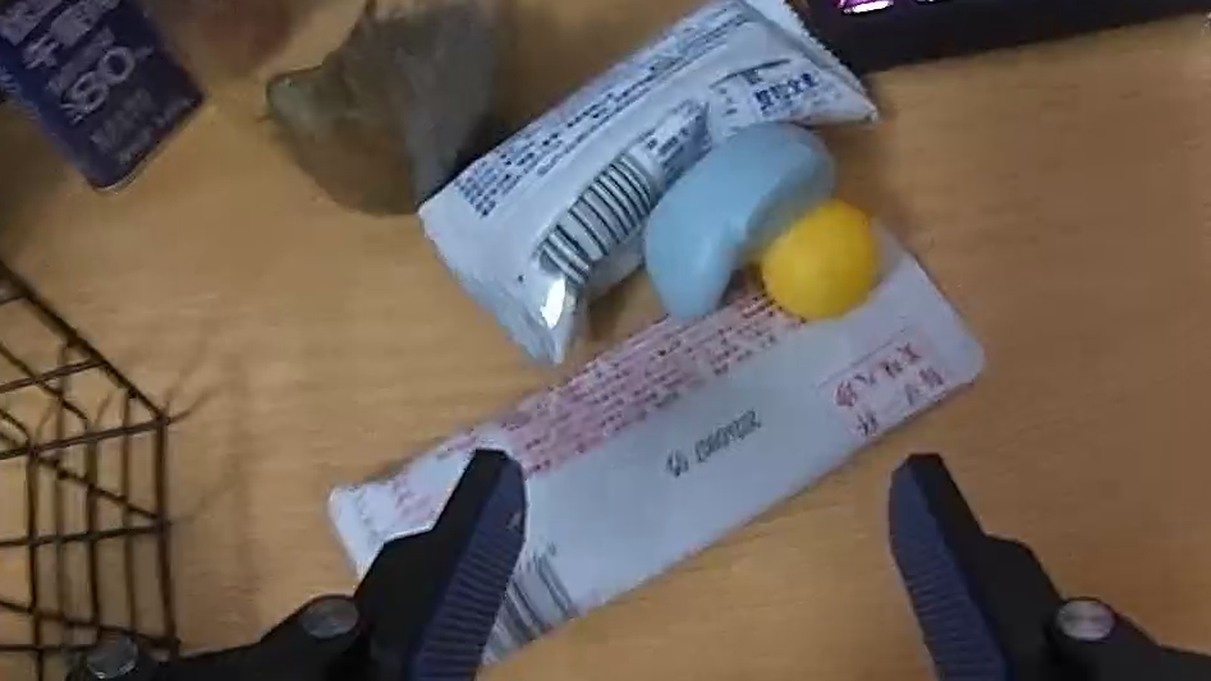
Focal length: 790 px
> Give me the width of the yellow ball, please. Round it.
Somewhere near 3 cm.
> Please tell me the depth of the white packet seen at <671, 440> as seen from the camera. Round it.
The white packet seen at <671, 440> sits about 16 cm away.
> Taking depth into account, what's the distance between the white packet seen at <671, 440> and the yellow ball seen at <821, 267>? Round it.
approx 5 cm
